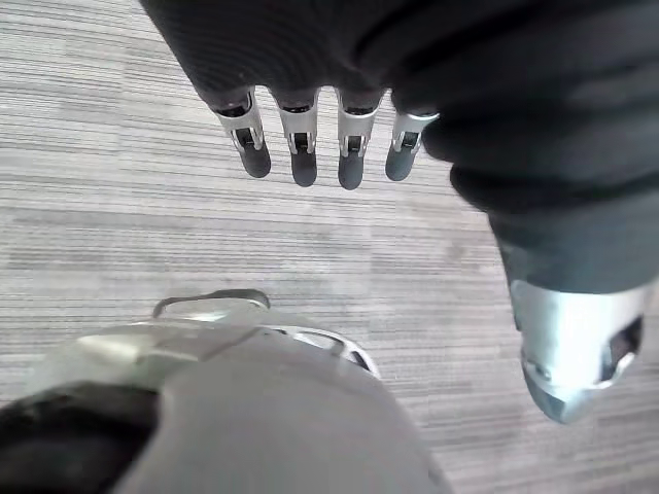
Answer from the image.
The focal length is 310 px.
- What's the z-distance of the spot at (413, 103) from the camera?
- 6.7 cm
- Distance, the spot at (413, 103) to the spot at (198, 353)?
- 15.8 cm
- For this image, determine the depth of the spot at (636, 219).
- 5.8 cm
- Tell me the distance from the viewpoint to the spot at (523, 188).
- 6.2 cm
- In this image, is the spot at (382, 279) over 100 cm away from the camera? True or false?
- false
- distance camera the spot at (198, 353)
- 16.6 cm
